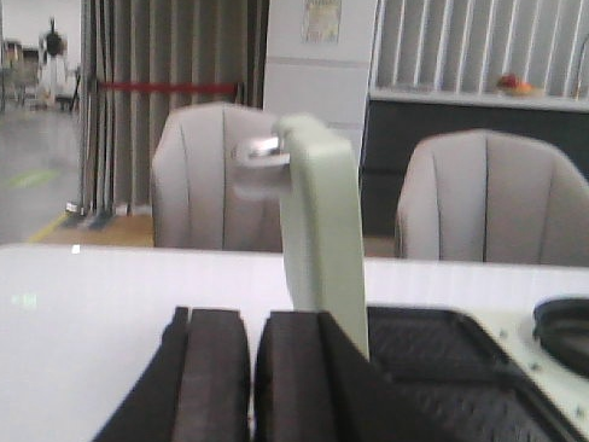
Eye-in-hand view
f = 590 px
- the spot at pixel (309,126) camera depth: 41.5 centimeters
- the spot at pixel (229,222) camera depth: 180.0 centimeters
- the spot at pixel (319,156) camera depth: 32.8 centimeters
